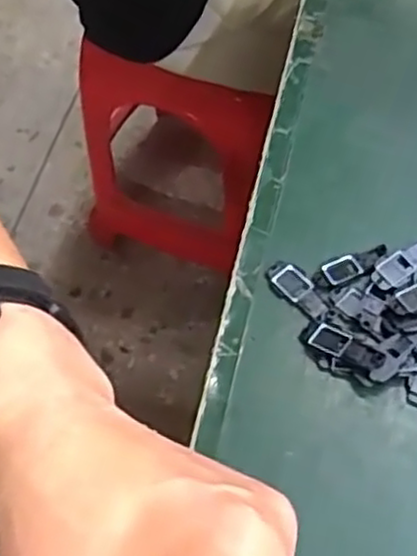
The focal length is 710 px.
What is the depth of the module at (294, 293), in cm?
34.6
